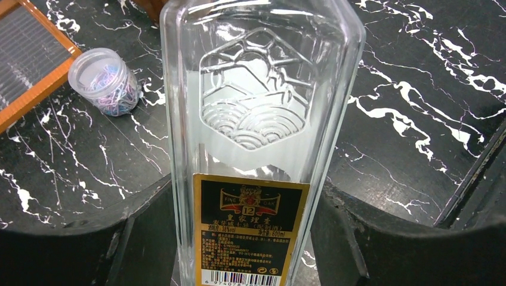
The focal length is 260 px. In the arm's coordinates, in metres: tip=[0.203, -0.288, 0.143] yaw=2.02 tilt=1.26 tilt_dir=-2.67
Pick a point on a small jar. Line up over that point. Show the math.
Small jar: pixel (102, 80)
Spot straight below the gripper: (244, 176)
Offset right in the image: about -0.157 m
Offset up in the image: about 0.126 m
Image right, in the arm's axes = (cos(yaw), sin(yaw)) = (cos(2.02), sin(2.02)) = (-0.434, 0.901)
Image up, in the arm's axes = (-sin(yaw), cos(yaw)) = (-0.901, -0.434)
Move = offset right * image right + offset up * image up = -0.157 * (-0.434, 0.901) + 0.126 * (-0.901, -0.434) = (-0.045, -0.196) m
New position = tip + move = (0.203, -0.288) + (-0.045, -0.196) = (0.158, -0.484) m
Distance to move = sqrt((-0.045)^2 + (-0.196)^2) = 0.201 m
Lined up already (within 0.02 m)? 0.201 >= 0.02, so no
